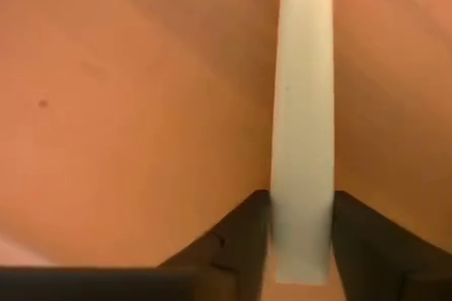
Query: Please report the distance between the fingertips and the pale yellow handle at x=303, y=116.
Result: It measures 3.3 centimeters.
